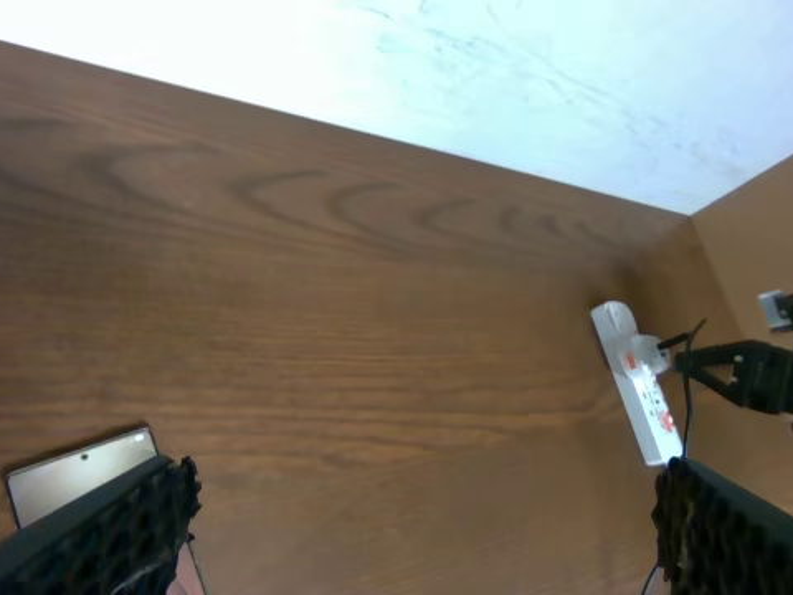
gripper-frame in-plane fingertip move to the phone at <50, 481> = Left 21.5 centimetres / down 15.5 centimetres
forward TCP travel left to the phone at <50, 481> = 15.5 centimetres
